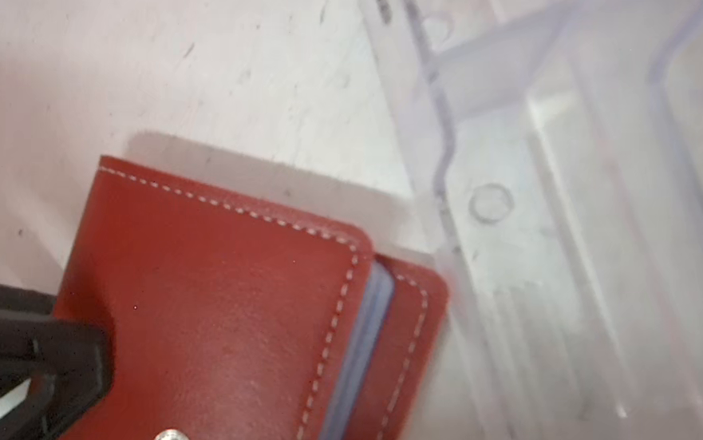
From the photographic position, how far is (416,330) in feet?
0.346

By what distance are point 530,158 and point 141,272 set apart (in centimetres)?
8.0

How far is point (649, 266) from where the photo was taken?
11.3cm

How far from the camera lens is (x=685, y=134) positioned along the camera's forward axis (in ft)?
0.379

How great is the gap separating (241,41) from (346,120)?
0.109 feet

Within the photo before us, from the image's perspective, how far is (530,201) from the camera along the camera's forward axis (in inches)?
4.62

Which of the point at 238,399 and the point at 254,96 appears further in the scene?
the point at 254,96

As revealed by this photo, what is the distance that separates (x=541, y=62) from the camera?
0.121 m

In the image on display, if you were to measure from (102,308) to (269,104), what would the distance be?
2.34 inches

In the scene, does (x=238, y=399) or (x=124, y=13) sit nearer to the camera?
(x=238, y=399)

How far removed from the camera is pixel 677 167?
115 millimetres

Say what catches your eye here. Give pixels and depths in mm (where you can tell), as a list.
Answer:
- red wallet (215, 362): 102 mm
- clear plastic card holder (645, 196)

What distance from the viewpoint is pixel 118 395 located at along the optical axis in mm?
105

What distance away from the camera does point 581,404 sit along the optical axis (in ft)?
0.362

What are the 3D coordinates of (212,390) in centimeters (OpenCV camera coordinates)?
(-2.7, 3.2, 10.2)

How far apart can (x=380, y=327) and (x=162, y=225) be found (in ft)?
0.158

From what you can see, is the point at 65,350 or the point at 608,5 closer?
the point at 65,350

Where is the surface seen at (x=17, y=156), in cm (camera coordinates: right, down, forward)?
(-9.6, -1.8, 13.8)
